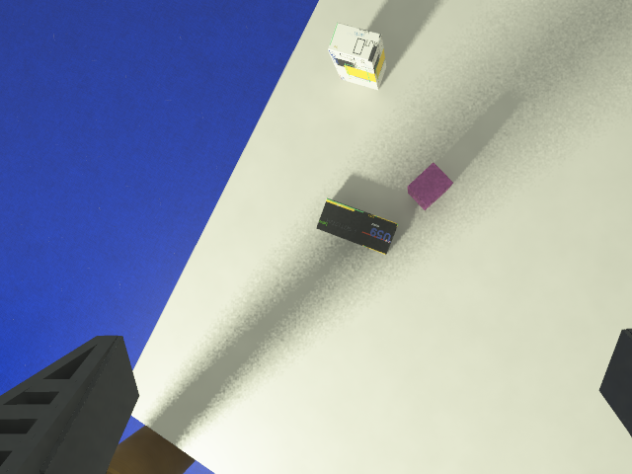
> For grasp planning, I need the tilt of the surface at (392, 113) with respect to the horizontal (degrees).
0
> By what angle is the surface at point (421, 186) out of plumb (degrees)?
90
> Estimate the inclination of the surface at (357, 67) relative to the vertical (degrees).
0
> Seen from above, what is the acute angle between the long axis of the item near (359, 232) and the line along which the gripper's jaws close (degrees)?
21
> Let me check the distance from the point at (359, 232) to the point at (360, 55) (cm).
16.8
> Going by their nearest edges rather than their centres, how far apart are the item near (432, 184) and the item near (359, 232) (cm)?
2.9
